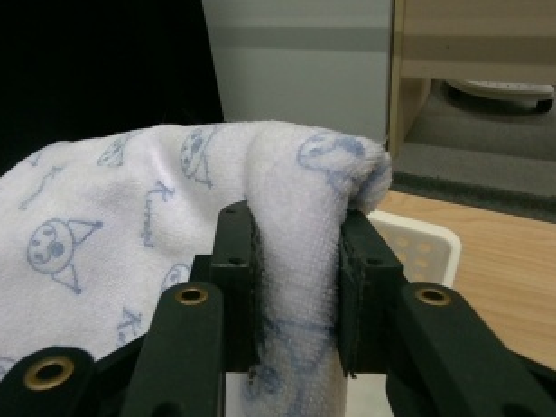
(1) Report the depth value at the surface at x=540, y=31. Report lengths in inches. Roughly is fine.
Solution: approx. 42 inches
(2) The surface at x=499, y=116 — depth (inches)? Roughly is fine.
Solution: approx. 64 inches
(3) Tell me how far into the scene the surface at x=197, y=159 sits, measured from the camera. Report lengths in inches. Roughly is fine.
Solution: approx. 5 inches
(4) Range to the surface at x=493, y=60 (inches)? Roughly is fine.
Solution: approx. 46 inches
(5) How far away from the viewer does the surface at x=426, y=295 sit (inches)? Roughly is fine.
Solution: approx. 3 inches
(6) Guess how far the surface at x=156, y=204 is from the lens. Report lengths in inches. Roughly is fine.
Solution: approx. 5 inches
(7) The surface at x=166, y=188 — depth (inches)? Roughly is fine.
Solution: approx. 5 inches
